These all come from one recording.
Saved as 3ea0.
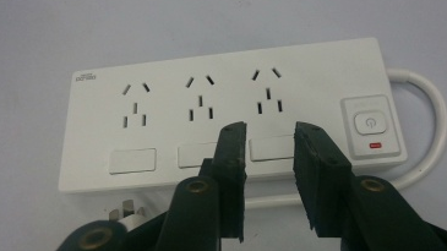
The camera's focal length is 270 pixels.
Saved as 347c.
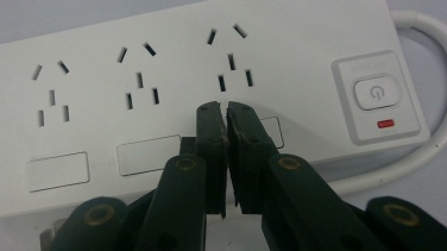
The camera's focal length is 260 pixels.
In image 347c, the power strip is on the left.
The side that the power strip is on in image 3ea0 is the left.
